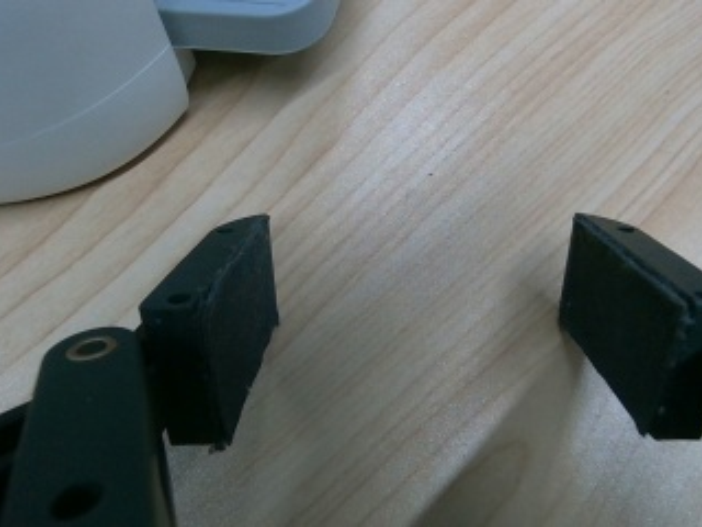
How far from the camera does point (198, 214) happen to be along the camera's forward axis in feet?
0.391

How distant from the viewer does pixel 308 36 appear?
11.2cm

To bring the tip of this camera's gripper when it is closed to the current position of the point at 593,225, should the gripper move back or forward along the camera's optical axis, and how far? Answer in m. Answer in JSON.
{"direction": "back", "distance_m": 0.028}

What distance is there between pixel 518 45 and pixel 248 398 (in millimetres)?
124

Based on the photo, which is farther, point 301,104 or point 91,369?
point 301,104

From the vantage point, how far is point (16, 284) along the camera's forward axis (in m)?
0.114

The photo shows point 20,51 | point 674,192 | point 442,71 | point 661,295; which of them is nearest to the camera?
point 661,295

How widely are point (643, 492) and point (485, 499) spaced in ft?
0.099

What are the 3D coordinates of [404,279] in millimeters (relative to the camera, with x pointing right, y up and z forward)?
(12, -4, 108)

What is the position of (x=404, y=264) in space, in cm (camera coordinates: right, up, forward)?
(1.3, 0.0, 11.0)

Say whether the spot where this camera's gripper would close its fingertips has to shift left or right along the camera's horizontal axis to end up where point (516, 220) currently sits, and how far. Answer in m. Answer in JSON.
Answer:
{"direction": "right", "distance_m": 0.027}

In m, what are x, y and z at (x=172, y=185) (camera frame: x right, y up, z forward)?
(-0.045, 0.020, 0.123)

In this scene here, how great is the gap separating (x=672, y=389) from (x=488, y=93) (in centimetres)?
9.6

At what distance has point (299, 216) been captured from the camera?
0.117 m

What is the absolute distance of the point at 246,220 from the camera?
0.092 meters

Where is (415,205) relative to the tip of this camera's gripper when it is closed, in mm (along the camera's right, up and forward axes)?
(3, 10, 10)

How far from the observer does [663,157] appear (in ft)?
0.390

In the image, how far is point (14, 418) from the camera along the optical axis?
6.4cm

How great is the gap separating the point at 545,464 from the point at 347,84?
0.108m

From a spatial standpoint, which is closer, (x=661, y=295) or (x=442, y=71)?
(x=661, y=295)

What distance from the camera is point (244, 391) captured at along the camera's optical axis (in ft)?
0.266

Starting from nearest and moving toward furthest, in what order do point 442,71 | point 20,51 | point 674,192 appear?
point 20,51, point 674,192, point 442,71

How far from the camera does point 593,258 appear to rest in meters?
0.077

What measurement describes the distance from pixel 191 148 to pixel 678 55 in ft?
0.470

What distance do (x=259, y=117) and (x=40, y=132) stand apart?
0.050 m

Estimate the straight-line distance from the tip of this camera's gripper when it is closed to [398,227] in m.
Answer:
0.009

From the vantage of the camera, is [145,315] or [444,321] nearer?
[145,315]
